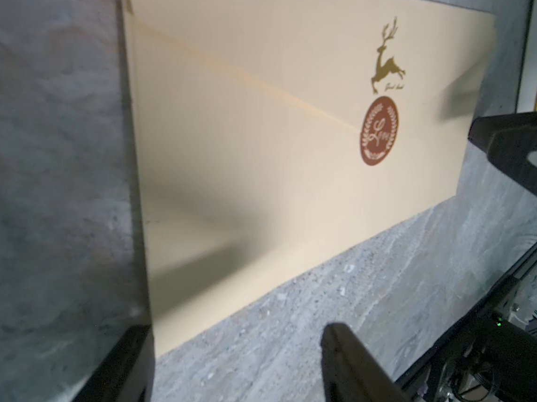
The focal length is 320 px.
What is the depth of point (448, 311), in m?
0.283
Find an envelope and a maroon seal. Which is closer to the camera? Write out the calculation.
Envelope: at (305, 86), depth ≈ 11.4 cm
Maroon seal: at (380, 123), depth ≈ 14.7 cm
Comparison: 11.4 < 14.7
Answer: envelope
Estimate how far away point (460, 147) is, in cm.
20.5
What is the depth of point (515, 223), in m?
0.338
